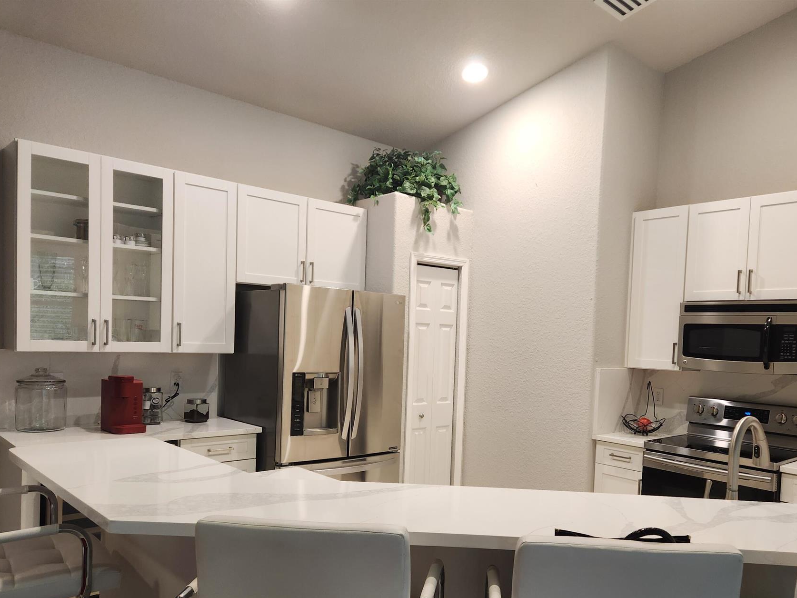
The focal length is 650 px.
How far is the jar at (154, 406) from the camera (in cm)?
393.3
